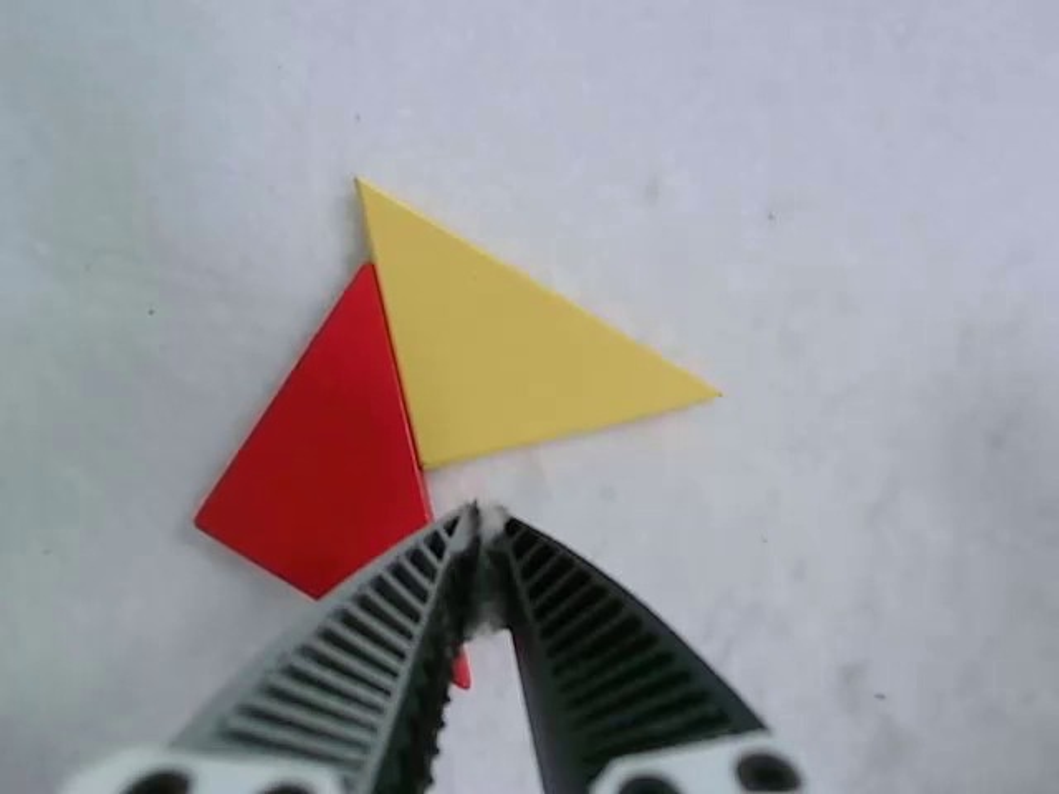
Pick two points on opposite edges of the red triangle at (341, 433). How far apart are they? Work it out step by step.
True size ≈ 3.7 cm
Endpoints: (278, 391), (424, 489)
Apparent size = √((424 - 278)² + (489 - 391)²) = 176 px
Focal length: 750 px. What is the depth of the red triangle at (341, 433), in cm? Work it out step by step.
Depth = focal length × true size / apparent size = 750 × 3.7 / 176 = 15.8 cm
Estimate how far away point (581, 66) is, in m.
0.163
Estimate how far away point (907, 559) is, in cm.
15.8
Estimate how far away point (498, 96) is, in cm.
16.4
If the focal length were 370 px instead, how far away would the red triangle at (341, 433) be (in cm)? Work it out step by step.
Depth = focal length × true size / apparent size = 370 × 3.7 / 176 = 7.8 cm
